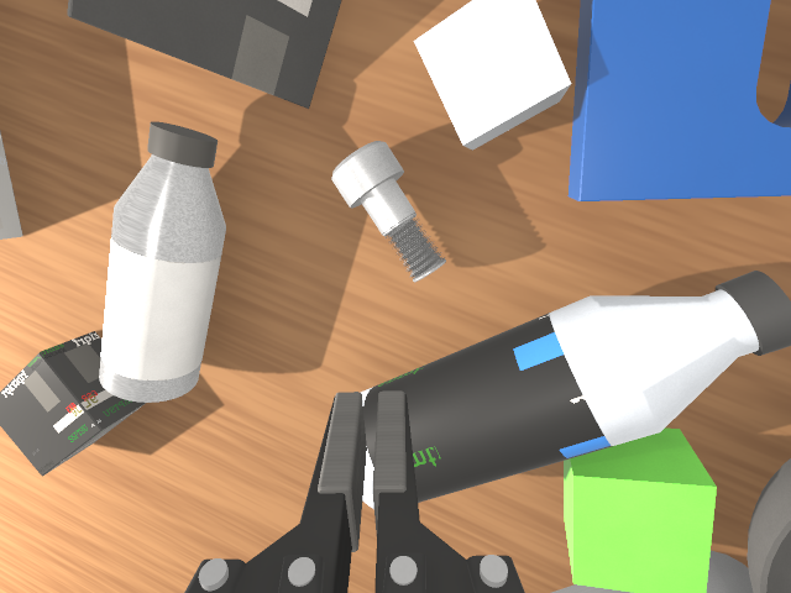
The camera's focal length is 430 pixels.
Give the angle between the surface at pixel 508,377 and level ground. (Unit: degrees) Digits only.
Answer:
43
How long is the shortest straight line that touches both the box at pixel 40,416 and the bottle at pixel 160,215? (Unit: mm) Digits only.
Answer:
34
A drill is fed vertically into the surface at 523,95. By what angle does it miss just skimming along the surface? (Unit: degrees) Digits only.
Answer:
90
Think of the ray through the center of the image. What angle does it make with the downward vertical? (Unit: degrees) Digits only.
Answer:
22
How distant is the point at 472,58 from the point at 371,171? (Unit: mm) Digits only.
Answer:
60
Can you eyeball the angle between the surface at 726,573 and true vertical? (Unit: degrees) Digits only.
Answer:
0
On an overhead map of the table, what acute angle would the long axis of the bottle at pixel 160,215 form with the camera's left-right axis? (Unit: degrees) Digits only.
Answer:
71
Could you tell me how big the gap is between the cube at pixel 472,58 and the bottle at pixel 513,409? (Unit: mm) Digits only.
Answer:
79
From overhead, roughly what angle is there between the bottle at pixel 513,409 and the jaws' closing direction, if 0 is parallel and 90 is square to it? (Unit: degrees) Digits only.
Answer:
28
